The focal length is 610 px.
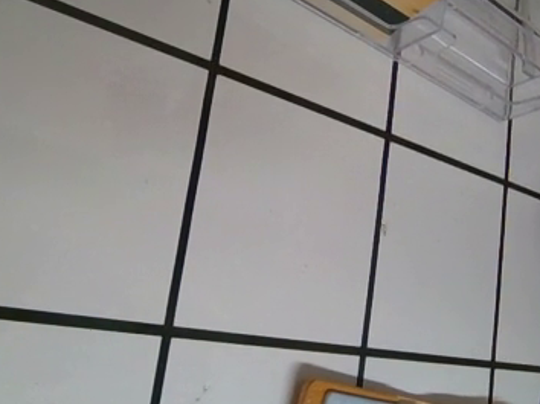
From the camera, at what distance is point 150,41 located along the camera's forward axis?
214 millimetres

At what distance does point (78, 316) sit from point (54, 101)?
71 millimetres

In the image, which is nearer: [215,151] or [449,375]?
[215,151]

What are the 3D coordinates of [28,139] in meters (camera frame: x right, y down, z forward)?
(-0.077, -0.020, 0.187)

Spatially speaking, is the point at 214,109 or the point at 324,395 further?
the point at 324,395

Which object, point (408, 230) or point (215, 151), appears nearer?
point (215, 151)

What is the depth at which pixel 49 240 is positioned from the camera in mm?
190

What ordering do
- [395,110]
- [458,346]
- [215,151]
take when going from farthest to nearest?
[458,346] > [395,110] > [215,151]

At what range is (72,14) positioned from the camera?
19.6 cm

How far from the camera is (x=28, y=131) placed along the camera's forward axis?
0.187 metres

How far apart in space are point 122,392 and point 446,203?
18.9cm

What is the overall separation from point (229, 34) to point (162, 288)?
4.00 inches

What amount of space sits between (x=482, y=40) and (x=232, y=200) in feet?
0.632

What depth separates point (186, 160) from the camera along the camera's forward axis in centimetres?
22.2

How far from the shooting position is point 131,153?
0.209 m

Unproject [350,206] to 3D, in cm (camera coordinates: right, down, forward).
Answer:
(3.5, 0.2, 27.2)

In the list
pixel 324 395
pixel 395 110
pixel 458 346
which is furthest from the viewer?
pixel 458 346

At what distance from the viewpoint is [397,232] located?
0.953 ft

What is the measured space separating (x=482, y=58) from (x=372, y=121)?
0.099 meters

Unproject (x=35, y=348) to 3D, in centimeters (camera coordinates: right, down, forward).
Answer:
(-7.3, 4.6, 18.7)

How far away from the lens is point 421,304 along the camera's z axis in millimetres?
299

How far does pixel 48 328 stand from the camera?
190 mm

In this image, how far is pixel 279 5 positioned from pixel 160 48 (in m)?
0.063
